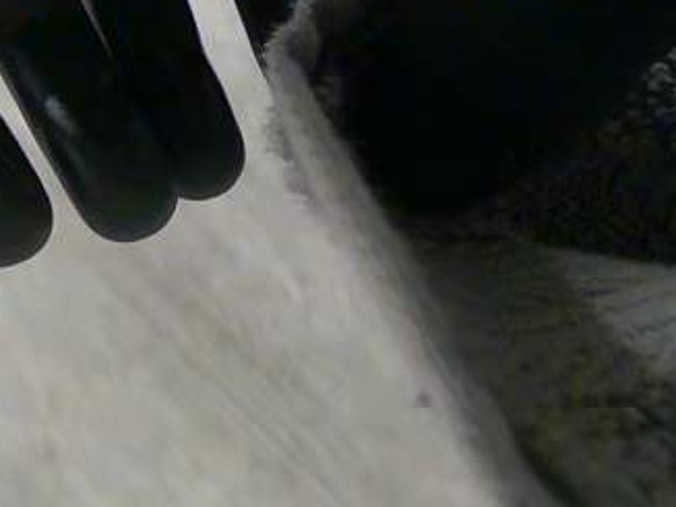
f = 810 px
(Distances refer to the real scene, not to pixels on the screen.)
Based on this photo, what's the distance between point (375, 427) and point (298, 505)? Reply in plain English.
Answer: The estimated distance from point (298, 505) to point (375, 427) is 9.0 cm.
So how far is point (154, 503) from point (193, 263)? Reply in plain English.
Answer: Measured in 3D, the distance from point (154, 503) to point (193, 263) is 19.5 cm.
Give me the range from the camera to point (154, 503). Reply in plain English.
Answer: From the viewpoint of this photo, point (154, 503) is 60.1 cm away.
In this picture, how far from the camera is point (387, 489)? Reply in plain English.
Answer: From the lens, point (387, 489) is about 65.8 cm away.
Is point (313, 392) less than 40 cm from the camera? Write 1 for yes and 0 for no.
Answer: 0
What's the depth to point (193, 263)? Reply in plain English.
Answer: Point (193, 263) sits 67.2 cm from the camera.
